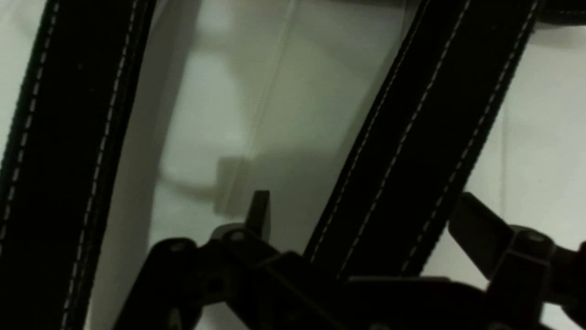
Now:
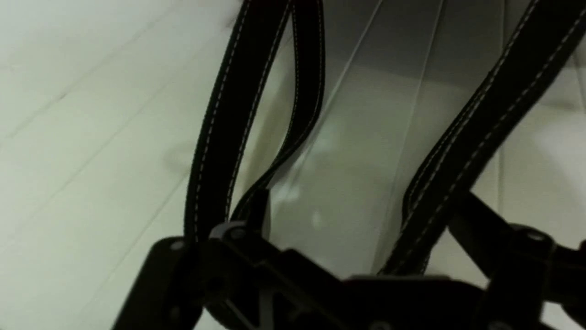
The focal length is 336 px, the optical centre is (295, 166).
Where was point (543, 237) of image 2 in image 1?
on the gripper
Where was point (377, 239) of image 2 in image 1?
hidden
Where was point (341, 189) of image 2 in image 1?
[334, 79]
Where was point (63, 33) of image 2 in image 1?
out of view
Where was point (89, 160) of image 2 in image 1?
out of view
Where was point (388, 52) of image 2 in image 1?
out of view
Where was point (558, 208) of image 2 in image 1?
[562, 92]
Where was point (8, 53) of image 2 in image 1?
out of view
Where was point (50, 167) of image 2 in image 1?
out of view
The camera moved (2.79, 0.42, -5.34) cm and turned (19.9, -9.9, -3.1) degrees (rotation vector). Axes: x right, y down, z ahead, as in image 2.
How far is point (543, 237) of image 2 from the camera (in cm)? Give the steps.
Match in image 1: it moves with the camera, so can't triangulate
Depth ≈ 11.4 cm
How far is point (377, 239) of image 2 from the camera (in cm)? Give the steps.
Match in image 1: hidden, so can't triangulate
Depth ≈ 24.8 cm
